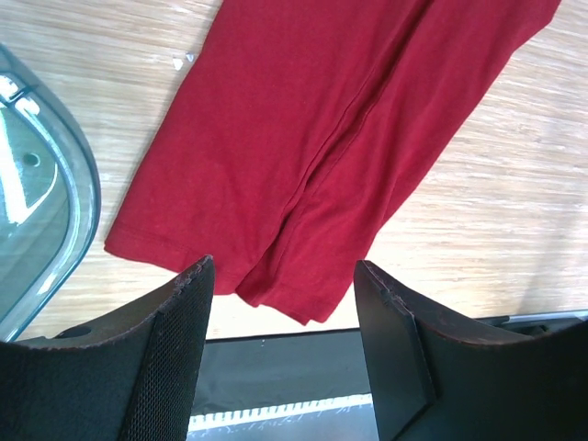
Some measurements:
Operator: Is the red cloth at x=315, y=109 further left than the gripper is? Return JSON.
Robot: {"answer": false}
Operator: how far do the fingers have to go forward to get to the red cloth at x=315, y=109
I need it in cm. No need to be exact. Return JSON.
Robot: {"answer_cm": 19}
